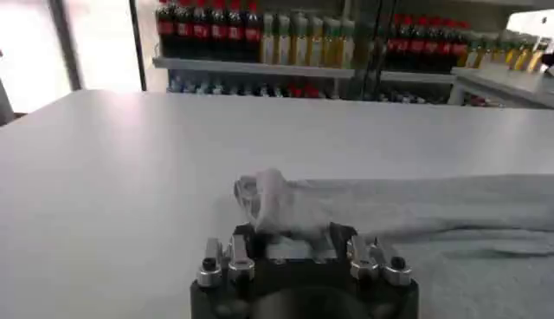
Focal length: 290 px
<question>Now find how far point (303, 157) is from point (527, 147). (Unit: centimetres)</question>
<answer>The actual distance between point (527, 147) and point (303, 157) is close to 37.8 cm.</answer>
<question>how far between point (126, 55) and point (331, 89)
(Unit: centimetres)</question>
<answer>The distance separating point (126, 55) and point (331, 89) is roughly 128.8 cm.</answer>
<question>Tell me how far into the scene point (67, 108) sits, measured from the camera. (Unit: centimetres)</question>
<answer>The camera is separated from point (67, 108) by 44.5 cm.</answer>
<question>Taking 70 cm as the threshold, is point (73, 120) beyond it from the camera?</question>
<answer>no</answer>
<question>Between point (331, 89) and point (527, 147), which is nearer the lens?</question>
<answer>Between point (527, 147) and point (331, 89), the one closer to the camera is point (527, 147).</answer>
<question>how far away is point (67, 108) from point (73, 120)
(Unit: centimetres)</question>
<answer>distance from point (73, 120) to point (67, 108) is roughly 5.4 cm</answer>
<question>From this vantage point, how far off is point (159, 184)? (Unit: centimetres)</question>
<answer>In this image, the depth of point (159, 184) is roughly 28.7 cm.</answer>
